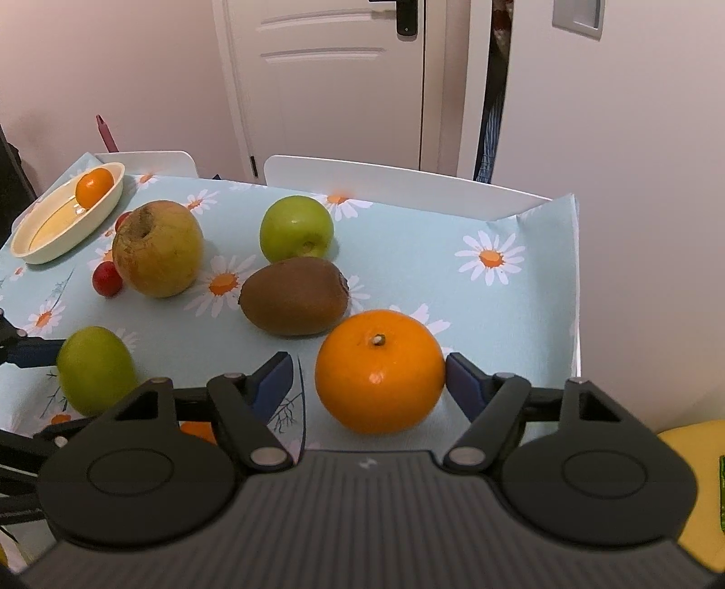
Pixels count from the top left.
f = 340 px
If a printer prints this photo starting from its bottom edge, which of the green apple at (295, 228) or the green fruit at (96, 373) gets printed first? -> the green fruit
In image pixels, stepping by dx = x of the orange at (381, 367) minus x of the green fruit at (96, 373) moves you which way, right or left? -> right
If tape were laid horizontally from the left edge of the picture, which would it reach only using more tape, the green fruit at (96, 373) or the green apple at (295, 228)? -> the green apple
